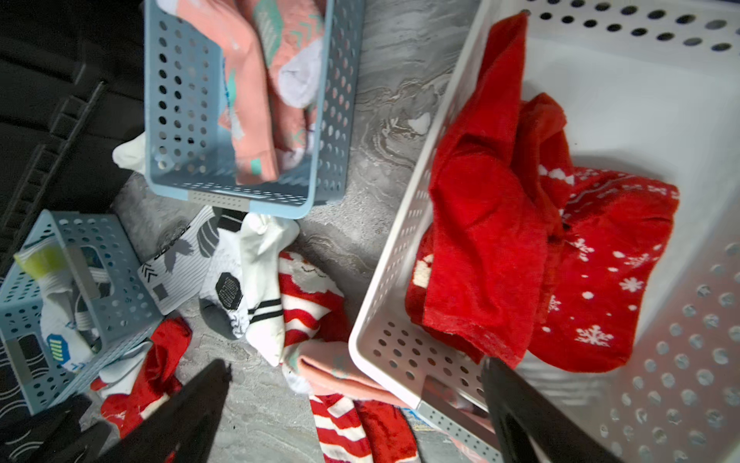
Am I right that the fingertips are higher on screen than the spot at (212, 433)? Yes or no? Yes
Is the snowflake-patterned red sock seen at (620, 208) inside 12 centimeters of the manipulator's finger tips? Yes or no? No
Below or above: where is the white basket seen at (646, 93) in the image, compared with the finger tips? Above
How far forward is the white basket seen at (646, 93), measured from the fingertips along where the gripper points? About 15.2 centimeters
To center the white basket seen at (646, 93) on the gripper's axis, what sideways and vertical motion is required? Right 21.2 centimeters; up 8.4 centimeters
